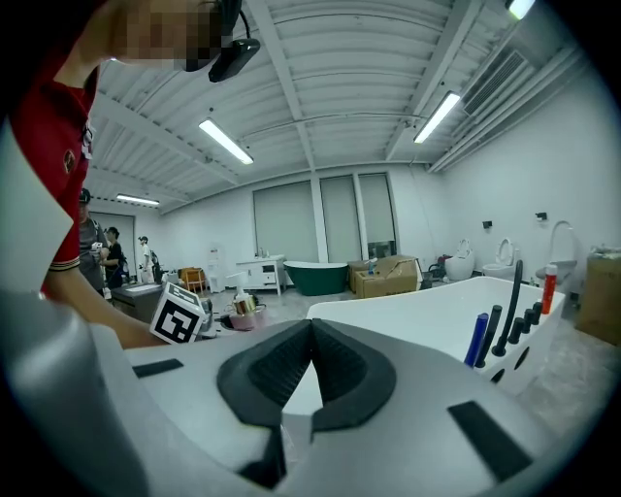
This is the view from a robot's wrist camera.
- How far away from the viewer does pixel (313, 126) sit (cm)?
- 214 centimeters
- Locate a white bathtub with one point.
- (427, 312)
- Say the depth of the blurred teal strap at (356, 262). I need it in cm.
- not in frame
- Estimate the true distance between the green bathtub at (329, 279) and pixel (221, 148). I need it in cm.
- 335 centimeters
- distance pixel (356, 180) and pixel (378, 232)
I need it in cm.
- 143 centimeters
